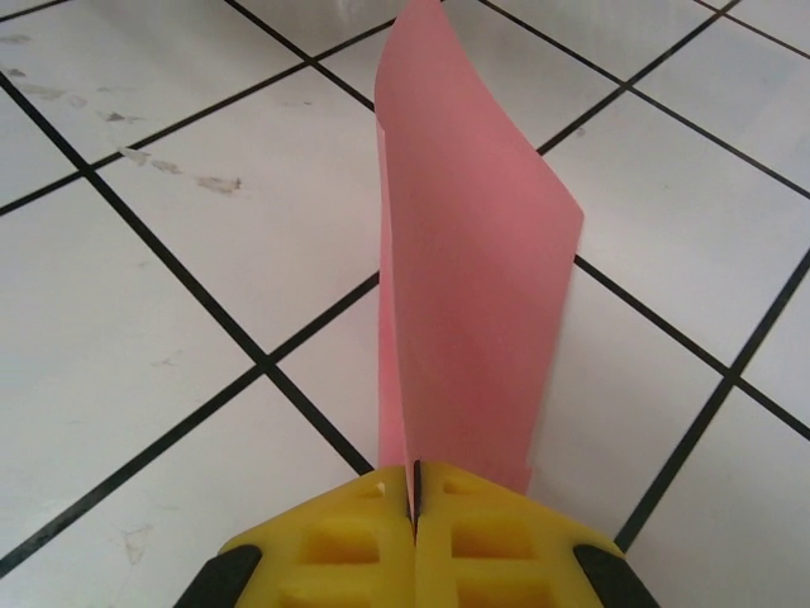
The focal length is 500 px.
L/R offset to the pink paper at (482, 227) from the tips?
Best guess: 2.3 cm right.

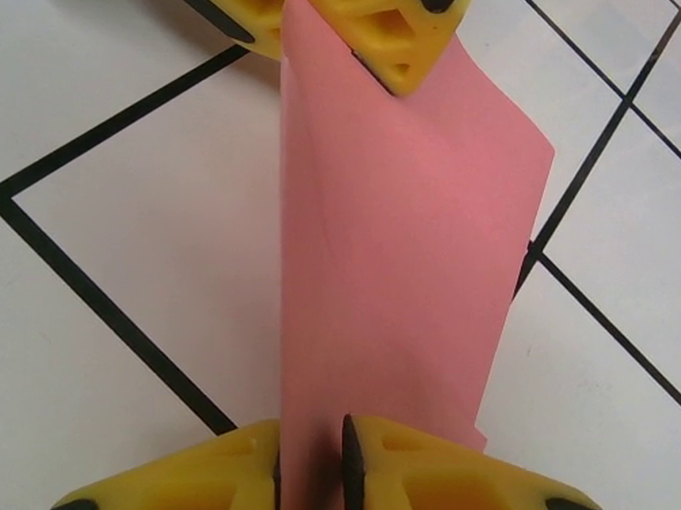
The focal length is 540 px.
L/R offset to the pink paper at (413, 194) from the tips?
Best guess: 2.3 cm right.

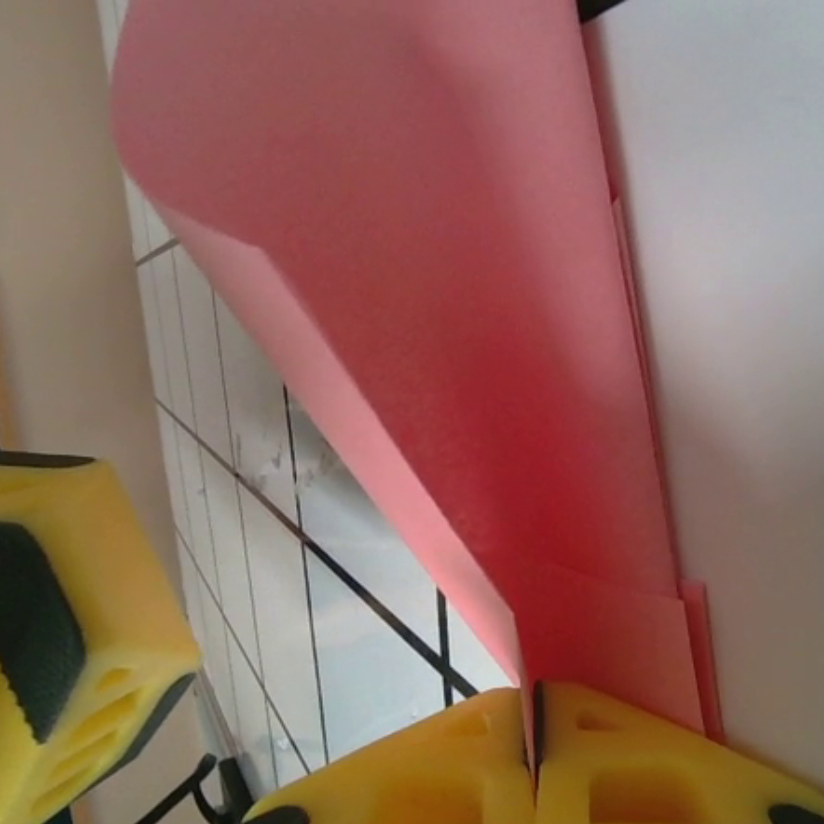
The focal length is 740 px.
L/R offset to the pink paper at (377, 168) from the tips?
Best guess: 1.6 cm left.

